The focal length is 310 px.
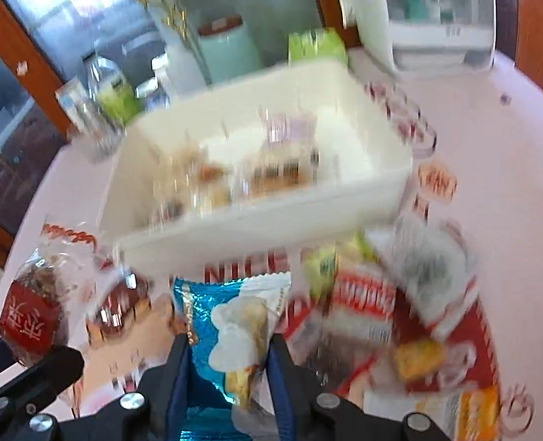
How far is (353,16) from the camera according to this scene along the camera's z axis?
1.625 ft

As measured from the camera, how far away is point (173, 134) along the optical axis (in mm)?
444

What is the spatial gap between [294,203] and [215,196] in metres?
0.12

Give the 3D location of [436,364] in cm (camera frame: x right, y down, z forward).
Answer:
(13.6, 10.8, 20.1)

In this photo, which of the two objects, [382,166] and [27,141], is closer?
[382,166]

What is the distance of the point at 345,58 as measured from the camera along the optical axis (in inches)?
18.22

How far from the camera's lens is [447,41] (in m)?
0.39

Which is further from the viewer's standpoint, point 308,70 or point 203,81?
point 203,81

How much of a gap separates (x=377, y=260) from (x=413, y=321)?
6.4 cm

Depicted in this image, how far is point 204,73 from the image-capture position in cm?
55.4

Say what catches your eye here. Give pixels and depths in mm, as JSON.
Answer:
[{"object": "white bin", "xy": [353, 208], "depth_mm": 270}, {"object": "red-label bag", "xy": [34, 314], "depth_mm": 102}, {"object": "blue snack packet", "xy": [228, 334], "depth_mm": 105}]

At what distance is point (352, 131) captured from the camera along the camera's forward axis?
40.2cm

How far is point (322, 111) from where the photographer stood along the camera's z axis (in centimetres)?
44.3

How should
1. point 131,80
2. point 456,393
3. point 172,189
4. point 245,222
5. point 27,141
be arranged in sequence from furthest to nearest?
point 27,141 → point 131,80 → point 172,189 → point 245,222 → point 456,393

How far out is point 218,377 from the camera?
97mm

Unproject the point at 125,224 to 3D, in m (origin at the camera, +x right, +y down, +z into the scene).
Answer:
(-0.168, 0.001, 0.327)

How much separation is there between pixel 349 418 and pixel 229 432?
5.1 cm

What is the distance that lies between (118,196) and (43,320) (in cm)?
25.2
